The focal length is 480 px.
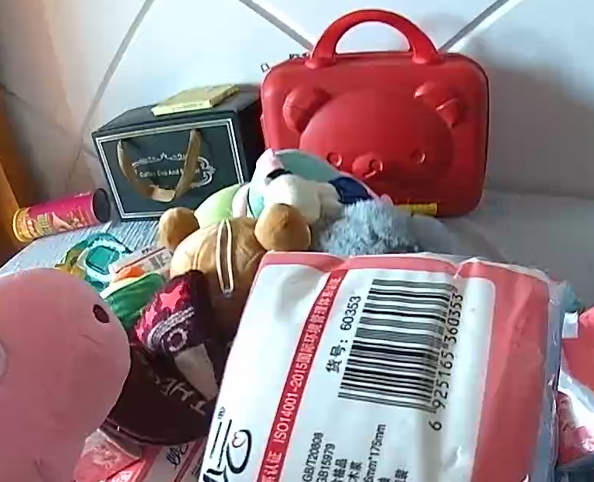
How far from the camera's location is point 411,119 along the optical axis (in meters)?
0.567

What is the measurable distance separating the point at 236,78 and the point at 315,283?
727 millimetres

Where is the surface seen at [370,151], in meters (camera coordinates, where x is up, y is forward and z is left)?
(0.116, 0.592, -0.088)

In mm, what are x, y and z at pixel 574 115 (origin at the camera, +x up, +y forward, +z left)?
(227, 652, -423)

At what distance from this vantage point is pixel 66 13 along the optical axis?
0.746 m

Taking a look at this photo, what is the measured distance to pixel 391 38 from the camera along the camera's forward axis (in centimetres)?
62.8

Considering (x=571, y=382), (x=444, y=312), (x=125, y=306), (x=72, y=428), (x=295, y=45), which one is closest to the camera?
(x=444, y=312)

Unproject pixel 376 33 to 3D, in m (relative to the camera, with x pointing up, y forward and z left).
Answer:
(0.303, 0.630, -0.100)

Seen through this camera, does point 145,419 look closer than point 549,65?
Yes

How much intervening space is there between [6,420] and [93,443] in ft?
0.628

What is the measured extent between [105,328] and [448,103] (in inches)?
20.31

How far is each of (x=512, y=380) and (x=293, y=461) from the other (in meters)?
0.045

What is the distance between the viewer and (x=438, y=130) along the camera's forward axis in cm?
57.1

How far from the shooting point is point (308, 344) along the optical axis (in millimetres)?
99

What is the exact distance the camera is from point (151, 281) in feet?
1.511

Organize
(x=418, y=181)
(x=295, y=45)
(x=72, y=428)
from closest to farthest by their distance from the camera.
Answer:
(x=72, y=428), (x=418, y=181), (x=295, y=45)

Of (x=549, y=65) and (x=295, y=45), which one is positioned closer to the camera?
(x=549, y=65)

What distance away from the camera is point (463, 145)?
1.916ft

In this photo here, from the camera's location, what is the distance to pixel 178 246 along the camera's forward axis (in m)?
0.402

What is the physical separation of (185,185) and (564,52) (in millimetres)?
606

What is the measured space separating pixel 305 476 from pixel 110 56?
87.8 cm

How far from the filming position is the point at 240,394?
0.098m
